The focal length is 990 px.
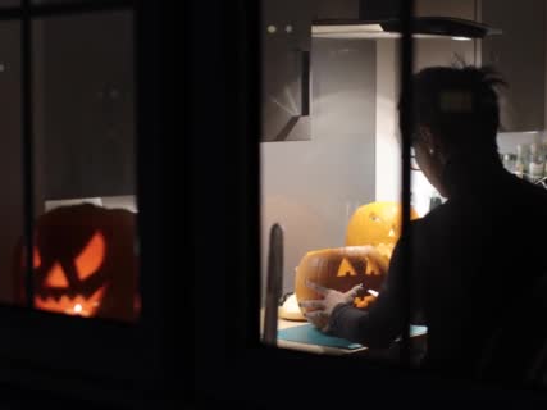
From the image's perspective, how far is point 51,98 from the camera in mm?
1542

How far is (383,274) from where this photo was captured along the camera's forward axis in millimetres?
2781

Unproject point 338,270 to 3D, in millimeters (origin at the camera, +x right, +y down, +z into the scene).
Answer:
(181, 183, 2752)

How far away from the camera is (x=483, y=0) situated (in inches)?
148

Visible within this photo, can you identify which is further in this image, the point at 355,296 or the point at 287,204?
the point at 287,204

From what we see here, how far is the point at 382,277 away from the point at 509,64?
1.71 meters

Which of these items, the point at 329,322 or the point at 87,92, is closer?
the point at 87,92

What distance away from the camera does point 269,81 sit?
7.58ft

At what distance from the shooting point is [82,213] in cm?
159

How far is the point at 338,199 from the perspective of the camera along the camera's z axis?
3.87m

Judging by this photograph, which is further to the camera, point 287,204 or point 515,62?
point 515,62

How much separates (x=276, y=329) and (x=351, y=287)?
126cm

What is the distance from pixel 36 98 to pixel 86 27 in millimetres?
151

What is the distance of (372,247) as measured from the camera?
2839 millimetres

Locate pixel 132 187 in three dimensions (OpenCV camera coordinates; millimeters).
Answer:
(-205, -25, 1432)

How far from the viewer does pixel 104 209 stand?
1.54 metres

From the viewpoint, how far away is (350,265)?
276 cm

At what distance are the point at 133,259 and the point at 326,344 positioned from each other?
2.14 ft

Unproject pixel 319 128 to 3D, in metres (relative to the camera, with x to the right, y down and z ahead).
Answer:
(0.18, -0.29, 3.80)

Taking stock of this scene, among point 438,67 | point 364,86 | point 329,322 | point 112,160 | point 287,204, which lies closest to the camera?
point 112,160

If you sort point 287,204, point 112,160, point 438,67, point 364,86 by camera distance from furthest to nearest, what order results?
point 364,86, point 287,204, point 438,67, point 112,160

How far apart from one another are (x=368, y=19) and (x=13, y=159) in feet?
5.16

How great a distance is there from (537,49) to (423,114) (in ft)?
8.63
